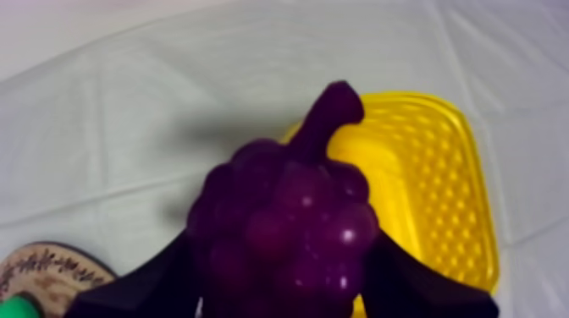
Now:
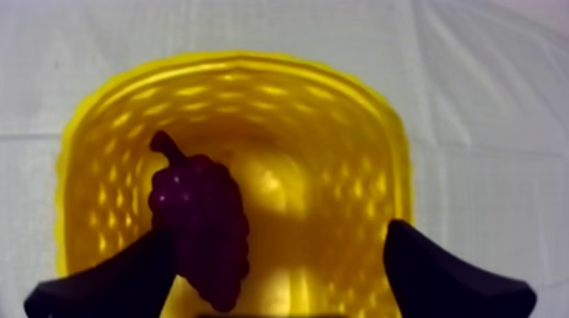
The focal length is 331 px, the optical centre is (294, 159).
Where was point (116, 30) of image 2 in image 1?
[223, 80]
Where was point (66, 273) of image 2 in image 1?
hidden
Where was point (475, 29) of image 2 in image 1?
[488, 16]
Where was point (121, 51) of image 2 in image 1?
[234, 96]
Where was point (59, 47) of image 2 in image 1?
[174, 103]
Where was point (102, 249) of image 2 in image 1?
hidden
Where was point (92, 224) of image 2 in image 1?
hidden
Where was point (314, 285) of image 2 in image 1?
[420, 237]
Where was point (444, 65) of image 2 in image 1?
[472, 54]
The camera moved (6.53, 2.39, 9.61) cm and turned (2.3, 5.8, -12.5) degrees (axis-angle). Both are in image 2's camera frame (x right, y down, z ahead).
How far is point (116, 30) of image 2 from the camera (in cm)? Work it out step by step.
Same point in image 1: (223, 80)
Lens distortion: too large to triangulate
Estimated depth ~ 24.5 cm
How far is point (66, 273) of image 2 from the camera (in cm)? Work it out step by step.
Same point in image 1: hidden, so can't triangulate
Estimated depth ~ 12.1 cm
